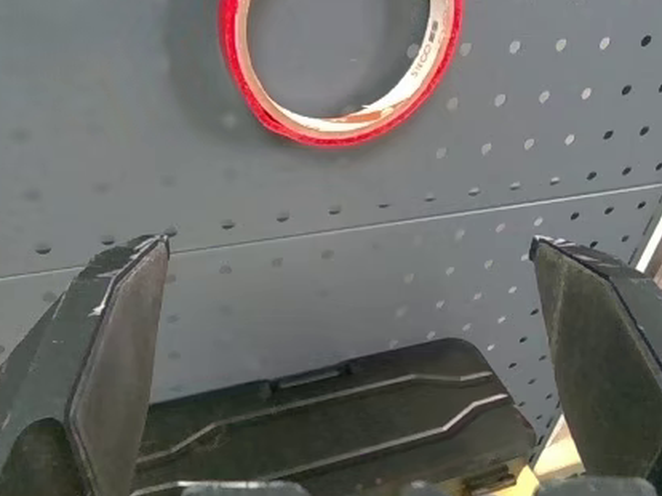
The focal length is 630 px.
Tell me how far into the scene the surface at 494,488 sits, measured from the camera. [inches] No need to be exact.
13 in

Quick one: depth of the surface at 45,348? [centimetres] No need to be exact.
9 cm

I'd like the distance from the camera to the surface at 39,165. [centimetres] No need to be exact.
22 cm

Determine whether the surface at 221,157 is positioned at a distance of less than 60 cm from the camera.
yes

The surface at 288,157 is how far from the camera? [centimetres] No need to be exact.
26 cm

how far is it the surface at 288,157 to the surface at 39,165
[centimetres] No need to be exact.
10 cm

